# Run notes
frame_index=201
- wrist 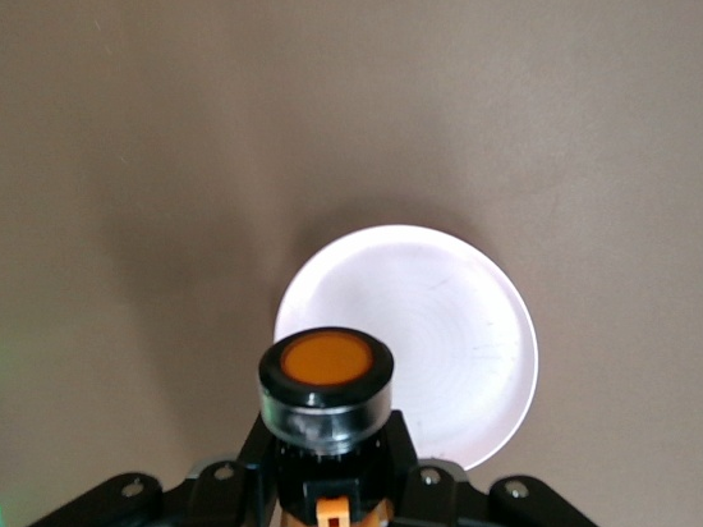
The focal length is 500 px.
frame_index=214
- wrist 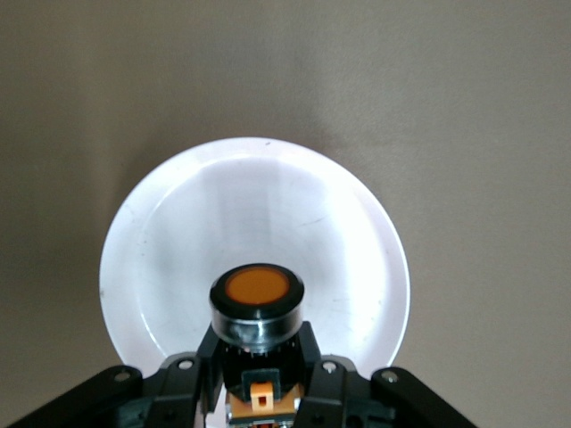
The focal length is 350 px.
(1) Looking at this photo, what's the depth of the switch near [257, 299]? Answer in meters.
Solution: 0.122 meters
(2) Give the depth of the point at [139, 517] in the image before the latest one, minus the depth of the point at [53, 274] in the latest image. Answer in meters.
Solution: -0.125 meters
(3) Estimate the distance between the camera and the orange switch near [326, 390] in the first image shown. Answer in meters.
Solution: 0.118 meters
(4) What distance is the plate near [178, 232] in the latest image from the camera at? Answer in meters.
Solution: 0.217 meters
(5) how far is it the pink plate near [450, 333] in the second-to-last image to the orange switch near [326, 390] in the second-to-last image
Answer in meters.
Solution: 0.247 meters
